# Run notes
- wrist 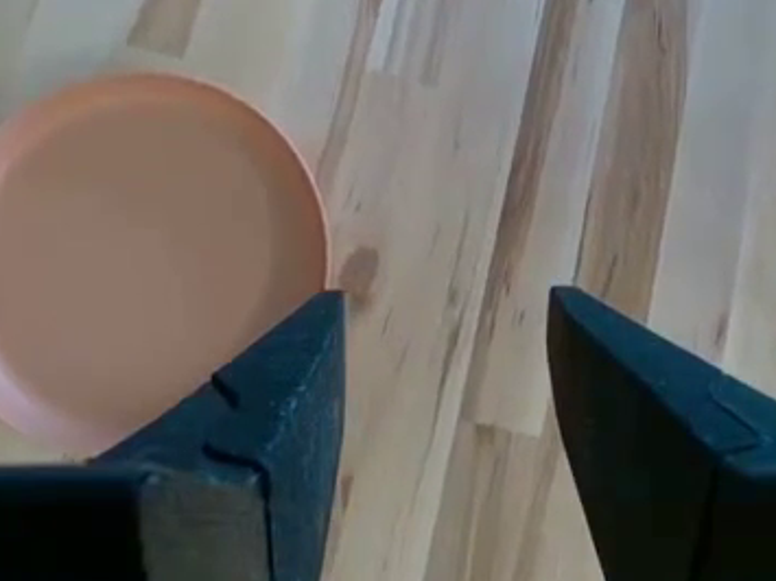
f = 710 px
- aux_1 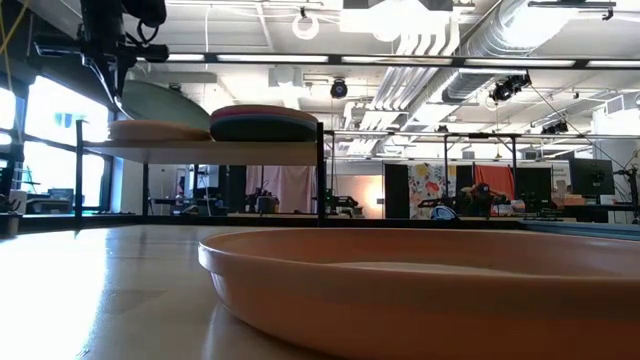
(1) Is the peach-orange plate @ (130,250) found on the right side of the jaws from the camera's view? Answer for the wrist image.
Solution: nope
